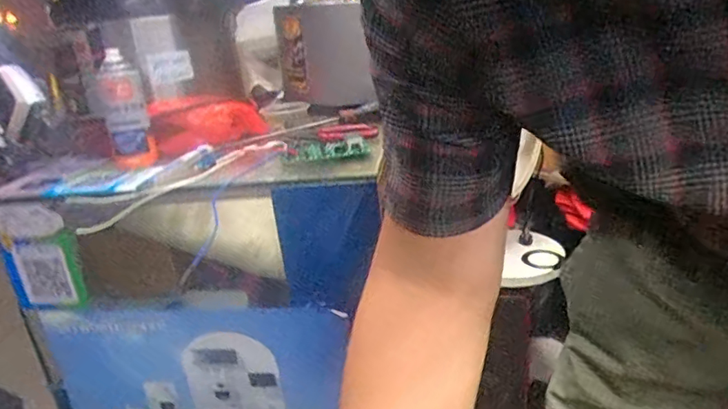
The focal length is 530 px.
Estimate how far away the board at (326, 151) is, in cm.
66.7
